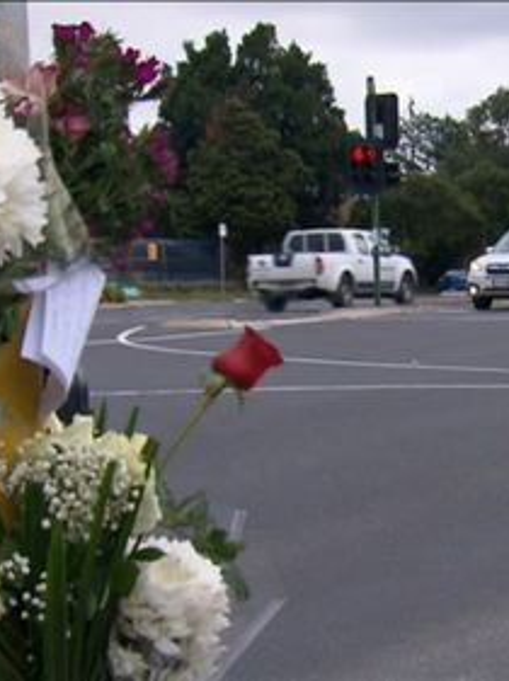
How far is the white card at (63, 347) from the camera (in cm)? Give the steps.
Opposite edges: (89, 259), (40, 414)
True size ≈ 22.8 cm
Size in the image = √((89 - 40)² + (414 - 259)²) = 163 px
Focal length ≈ 1470 px
Distance = focal length · true size / size in the image = 1470 · 22.8 / 163 = 205.6 cm
